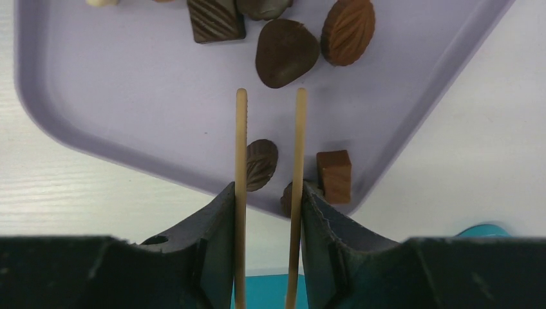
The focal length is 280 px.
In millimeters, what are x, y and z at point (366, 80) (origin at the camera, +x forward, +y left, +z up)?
(164, -56, 44)

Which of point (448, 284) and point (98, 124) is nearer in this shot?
point (448, 284)

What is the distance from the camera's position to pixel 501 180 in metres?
0.20

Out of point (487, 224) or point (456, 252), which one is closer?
point (456, 252)

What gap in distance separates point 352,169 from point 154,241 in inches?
5.85

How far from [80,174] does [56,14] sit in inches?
4.05

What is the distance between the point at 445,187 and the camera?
20.6 centimetres

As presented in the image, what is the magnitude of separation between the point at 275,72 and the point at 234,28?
2.9 cm

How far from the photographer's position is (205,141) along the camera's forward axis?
0.594ft

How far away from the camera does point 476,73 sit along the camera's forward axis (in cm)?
16.5

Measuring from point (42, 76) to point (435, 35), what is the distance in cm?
22.1

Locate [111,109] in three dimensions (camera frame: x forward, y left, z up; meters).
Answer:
(0.169, 0.098, 0.028)

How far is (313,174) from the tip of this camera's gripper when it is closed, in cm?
5.5

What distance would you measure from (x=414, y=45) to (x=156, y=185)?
0.617ft

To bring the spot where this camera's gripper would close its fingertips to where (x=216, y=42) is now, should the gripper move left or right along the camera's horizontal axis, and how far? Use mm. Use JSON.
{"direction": "left", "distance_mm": 29}

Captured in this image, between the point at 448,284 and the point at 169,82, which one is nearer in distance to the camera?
the point at 448,284

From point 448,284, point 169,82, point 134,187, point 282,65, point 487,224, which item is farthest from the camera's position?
point 487,224

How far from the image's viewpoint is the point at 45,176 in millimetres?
194

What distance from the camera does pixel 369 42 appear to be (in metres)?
0.14

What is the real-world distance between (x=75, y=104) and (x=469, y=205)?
0.29m

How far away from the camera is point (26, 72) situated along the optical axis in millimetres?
149

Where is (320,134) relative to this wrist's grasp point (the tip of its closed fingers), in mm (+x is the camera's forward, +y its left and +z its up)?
(31, -33, 30)

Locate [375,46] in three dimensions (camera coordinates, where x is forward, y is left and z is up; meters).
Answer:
(0.155, -0.058, 0.061)

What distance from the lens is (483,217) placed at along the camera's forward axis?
0.726ft

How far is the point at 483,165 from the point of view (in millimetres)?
197

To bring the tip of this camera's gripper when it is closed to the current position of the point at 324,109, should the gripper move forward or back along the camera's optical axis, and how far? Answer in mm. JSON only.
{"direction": "forward", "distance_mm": 23}

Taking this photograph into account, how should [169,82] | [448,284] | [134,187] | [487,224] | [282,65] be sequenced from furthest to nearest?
[487,224] > [134,187] > [169,82] > [282,65] > [448,284]
